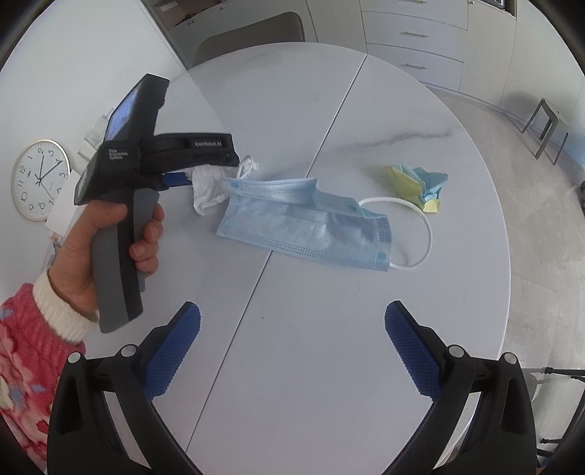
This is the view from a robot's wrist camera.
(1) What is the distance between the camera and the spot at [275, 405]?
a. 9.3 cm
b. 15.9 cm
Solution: b
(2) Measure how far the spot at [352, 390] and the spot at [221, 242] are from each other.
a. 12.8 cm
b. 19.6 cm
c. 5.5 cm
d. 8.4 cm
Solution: b
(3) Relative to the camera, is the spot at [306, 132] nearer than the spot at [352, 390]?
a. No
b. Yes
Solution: a
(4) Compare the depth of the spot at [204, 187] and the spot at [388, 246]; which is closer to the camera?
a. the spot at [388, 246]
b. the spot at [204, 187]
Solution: a
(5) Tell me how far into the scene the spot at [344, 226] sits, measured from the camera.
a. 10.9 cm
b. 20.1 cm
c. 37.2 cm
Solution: b
